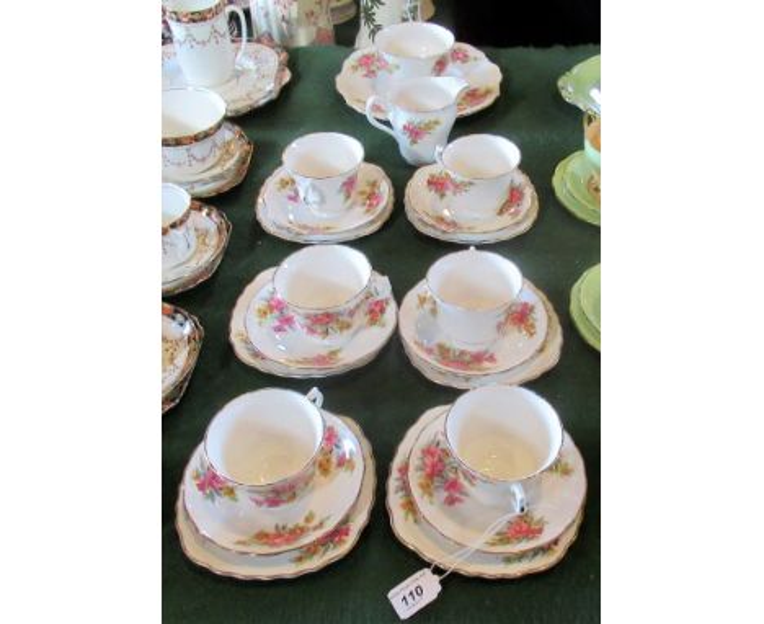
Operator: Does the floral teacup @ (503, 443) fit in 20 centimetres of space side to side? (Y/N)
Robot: Y
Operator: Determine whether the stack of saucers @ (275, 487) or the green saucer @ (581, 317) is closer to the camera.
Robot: the stack of saucers
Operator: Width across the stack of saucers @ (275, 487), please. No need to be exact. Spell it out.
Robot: fifteen centimetres
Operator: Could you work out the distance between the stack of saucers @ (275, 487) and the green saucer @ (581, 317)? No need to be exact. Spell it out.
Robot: thirty-two centimetres
